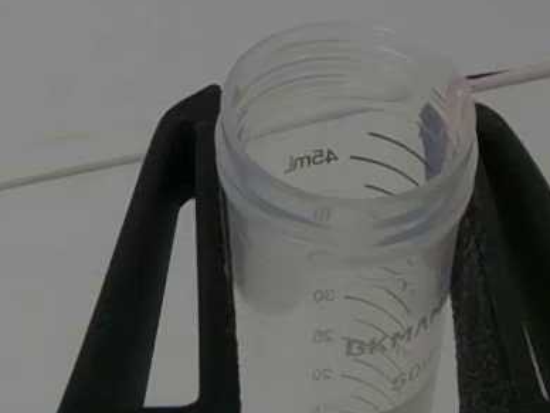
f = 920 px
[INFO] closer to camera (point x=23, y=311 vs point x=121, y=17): point x=23, y=311
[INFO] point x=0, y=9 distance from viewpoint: 51.0 cm
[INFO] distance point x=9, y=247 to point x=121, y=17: 14.0 cm
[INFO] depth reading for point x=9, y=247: 42.7 cm
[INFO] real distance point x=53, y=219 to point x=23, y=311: 4.7 cm
